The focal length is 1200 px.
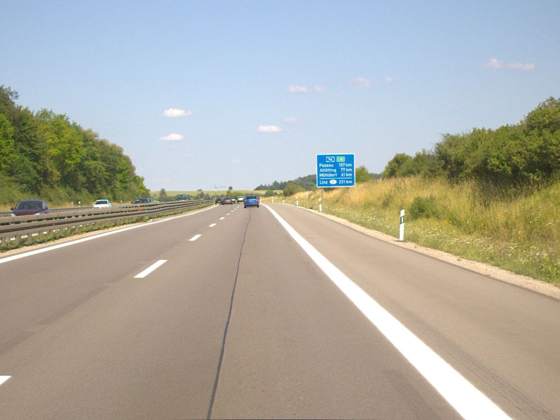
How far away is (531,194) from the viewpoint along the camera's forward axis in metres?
41.3

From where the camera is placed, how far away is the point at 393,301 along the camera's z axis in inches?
667

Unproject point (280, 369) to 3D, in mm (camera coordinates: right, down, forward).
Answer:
(7, 1367, 10337)

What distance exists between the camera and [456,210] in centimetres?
4825

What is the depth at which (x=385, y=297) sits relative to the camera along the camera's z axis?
1766cm

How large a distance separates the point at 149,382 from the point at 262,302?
7.12 metres

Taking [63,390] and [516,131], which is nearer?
[63,390]

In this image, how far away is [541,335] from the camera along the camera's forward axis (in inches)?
513

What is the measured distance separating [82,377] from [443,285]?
36.3 feet

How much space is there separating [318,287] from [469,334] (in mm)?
6249

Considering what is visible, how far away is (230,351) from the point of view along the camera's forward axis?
11523mm

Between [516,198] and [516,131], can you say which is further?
[516,131]

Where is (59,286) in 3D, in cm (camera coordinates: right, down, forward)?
(-362, 125, 1967)

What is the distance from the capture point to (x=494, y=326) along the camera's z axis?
14.0 m

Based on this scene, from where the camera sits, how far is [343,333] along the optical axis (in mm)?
13136

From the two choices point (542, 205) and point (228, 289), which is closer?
point (228, 289)

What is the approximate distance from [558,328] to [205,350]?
4539 mm

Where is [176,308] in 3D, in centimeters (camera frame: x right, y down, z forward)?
(-136, 129, 1577)

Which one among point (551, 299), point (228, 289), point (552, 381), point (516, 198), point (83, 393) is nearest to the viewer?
point (83, 393)

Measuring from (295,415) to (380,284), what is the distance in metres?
12.0

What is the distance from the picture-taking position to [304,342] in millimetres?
12362

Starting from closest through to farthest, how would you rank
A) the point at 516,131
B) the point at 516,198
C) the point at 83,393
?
the point at 83,393 < the point at 516,198 < the point at 516,131

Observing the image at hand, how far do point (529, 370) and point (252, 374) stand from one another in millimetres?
2422
